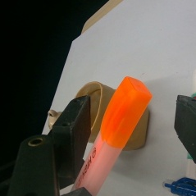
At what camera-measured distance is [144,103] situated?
0.093 meters

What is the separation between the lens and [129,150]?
21.7 cm

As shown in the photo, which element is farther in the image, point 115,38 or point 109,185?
point 115,38

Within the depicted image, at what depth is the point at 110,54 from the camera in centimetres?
36.7

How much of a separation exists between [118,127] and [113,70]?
247 mm

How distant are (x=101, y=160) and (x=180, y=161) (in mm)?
112

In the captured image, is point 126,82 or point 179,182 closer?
point 126,82

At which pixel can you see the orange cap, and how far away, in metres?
[127,111], 0.094 metres

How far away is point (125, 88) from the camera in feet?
0.312

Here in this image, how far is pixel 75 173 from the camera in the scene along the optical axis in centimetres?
7.8

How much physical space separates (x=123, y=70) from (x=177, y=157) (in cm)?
17.7

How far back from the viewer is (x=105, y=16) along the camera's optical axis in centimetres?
46.1

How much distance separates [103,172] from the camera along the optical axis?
9.3 cm

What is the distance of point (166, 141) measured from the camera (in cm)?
18.7

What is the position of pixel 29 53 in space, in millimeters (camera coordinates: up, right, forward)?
(291, -442, 1220)

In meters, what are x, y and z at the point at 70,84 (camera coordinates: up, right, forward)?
(0.037, -0.076, 0.510)

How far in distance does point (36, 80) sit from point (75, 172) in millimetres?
1201

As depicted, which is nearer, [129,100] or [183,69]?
[129,100]
